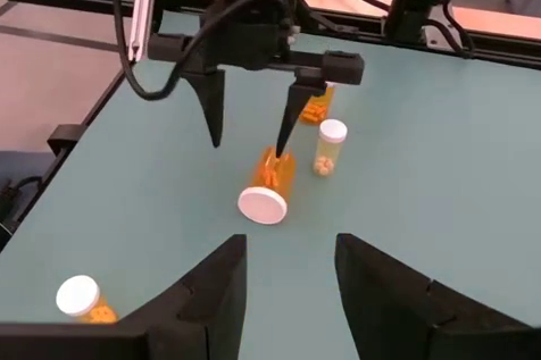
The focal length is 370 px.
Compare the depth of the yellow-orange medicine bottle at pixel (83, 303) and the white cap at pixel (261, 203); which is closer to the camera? The yellow-orange medicine bottle is in front.
